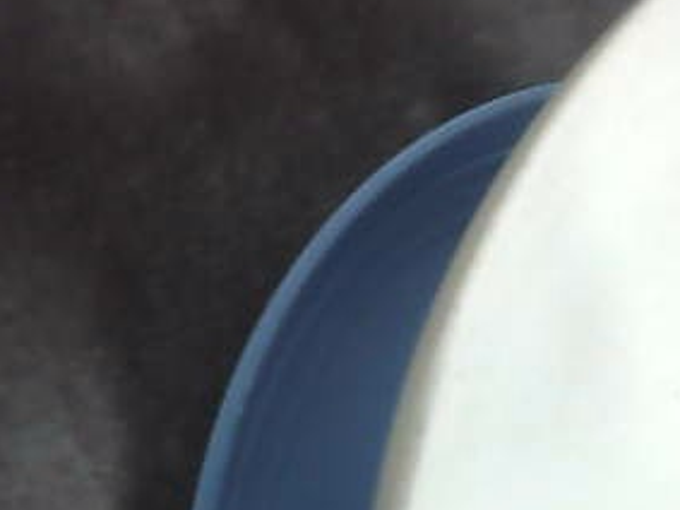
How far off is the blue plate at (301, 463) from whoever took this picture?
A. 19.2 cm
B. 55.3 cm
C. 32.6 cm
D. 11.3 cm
A. 19.2 cm

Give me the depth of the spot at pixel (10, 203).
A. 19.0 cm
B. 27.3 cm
A. 19.0 cm

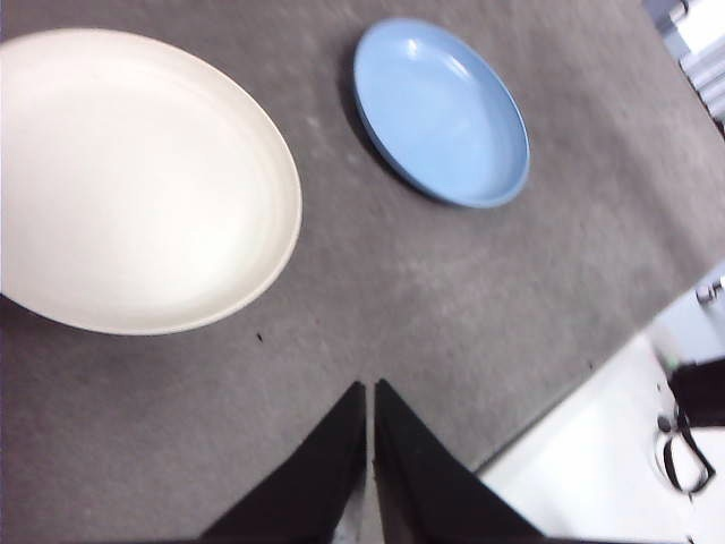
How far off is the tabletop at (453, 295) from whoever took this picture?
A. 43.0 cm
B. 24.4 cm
A. 43.0 cm

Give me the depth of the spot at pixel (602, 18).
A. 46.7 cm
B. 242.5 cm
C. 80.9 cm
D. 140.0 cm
C. 80.9 cm

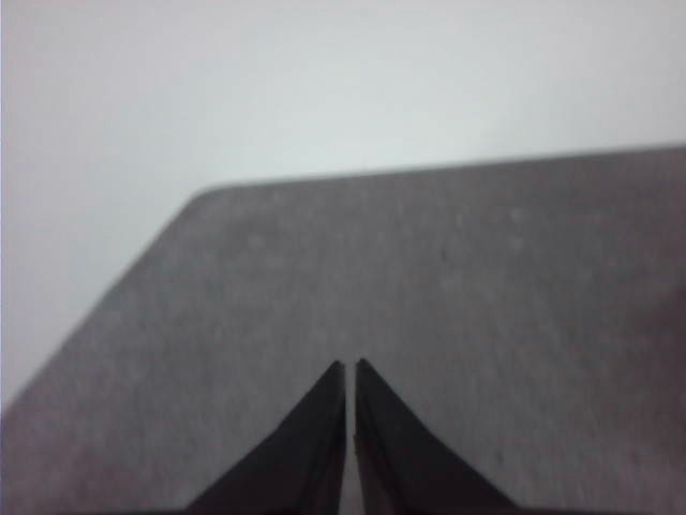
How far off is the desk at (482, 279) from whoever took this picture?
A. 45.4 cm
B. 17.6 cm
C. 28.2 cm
A. 45.4 cm

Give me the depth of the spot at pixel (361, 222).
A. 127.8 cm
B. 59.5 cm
B. 59.5 cm

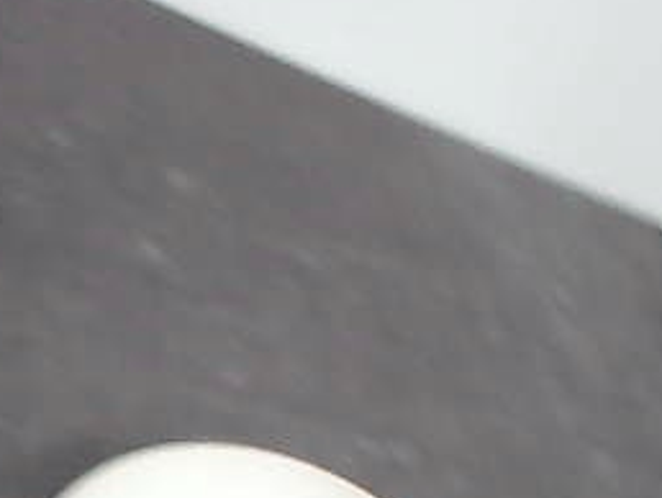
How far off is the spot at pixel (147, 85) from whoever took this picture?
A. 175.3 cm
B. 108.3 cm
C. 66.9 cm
C. 66.9 cm

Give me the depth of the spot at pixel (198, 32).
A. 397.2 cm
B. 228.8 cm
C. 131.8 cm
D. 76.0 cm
D. 76.0 cm

